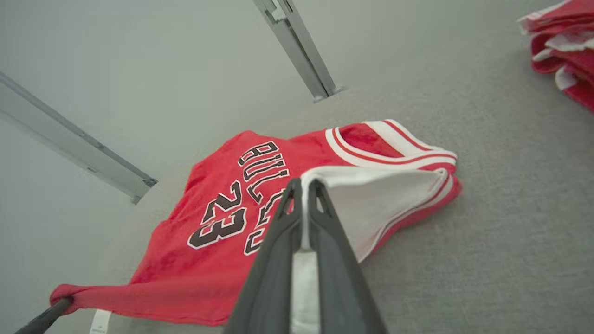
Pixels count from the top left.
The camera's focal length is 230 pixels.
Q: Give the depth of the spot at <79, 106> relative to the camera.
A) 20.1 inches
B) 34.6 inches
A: B
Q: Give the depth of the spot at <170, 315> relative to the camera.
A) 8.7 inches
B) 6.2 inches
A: A
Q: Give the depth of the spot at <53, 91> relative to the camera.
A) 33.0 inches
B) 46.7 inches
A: A
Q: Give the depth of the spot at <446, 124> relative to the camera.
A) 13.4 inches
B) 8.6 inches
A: B
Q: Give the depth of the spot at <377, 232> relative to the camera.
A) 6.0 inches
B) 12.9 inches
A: A
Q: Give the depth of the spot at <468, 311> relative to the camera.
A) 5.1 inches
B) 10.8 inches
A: A
